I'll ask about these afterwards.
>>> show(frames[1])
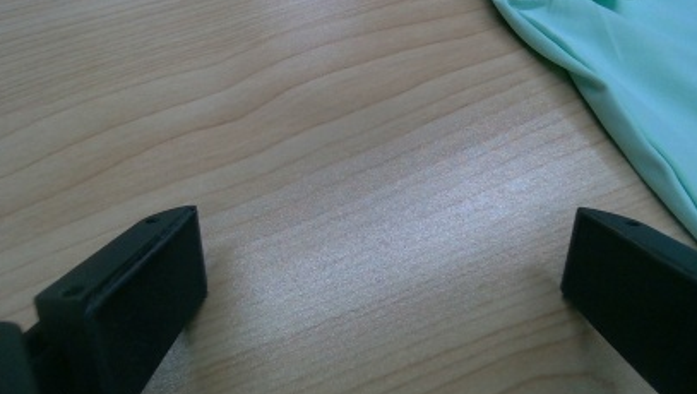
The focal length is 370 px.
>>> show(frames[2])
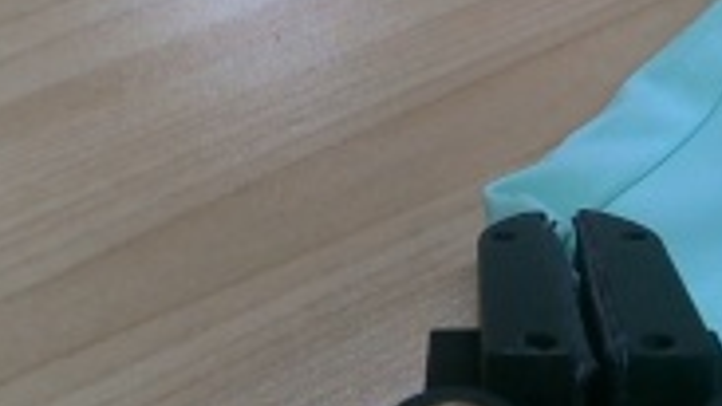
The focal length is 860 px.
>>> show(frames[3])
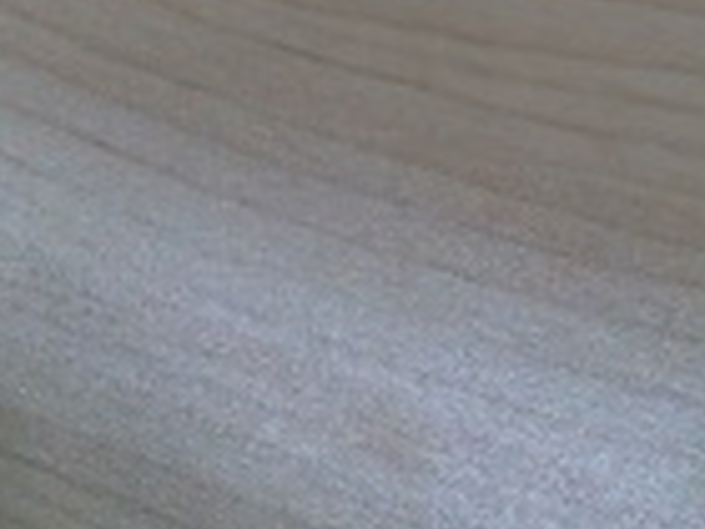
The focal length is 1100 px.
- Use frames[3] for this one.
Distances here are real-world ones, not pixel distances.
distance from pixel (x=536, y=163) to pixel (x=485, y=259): 1.2 cm
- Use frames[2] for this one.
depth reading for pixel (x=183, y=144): 14.4 cm
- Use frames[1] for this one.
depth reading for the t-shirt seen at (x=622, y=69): 12.6 cm
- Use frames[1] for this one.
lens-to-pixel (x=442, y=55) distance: 13.5 cm
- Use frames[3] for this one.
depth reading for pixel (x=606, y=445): 10.2 cm
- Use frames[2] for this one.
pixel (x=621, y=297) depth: 8.1 cm
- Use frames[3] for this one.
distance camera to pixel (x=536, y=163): 11.3 cm
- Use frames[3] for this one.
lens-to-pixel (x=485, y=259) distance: 10.9 cm
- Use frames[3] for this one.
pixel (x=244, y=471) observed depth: 9.9 cm
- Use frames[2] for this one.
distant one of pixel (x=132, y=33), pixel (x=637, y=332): pixel (x=132, y=33)
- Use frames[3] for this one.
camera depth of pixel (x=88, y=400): 10.2 cm
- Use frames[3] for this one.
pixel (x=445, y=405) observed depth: 10.2 cm
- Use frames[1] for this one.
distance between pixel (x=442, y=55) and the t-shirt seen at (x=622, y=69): 6.1 cm
